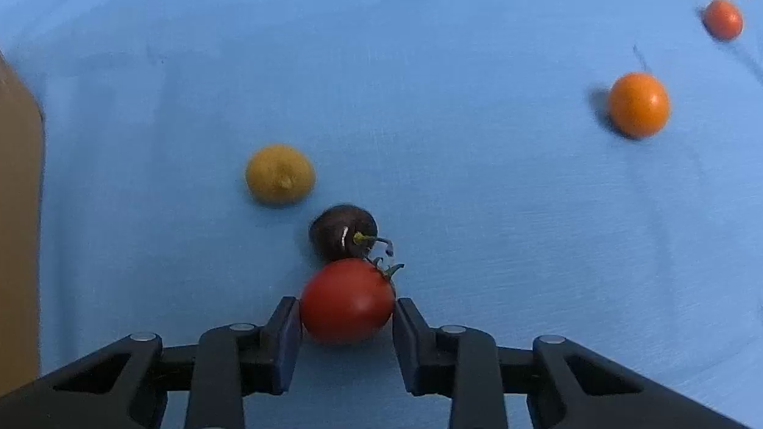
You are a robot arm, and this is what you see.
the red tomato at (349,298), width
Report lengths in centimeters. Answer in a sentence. To fit around the red tomato at (349,298), the fingers should spread 3.1 cm.
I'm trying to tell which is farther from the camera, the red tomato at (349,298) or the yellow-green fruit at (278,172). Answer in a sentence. Comparing the red tomato at (349,298) with the yellow-green fruit at (278,172), the object at greater depth is the yellow-green fruit.
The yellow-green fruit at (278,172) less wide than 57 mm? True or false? True
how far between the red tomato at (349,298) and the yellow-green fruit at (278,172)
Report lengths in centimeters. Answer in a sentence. The Euclidean distance from the red tomato at (349,298) to the yellow-green fruit at (278,172) measures 6.7 cm.
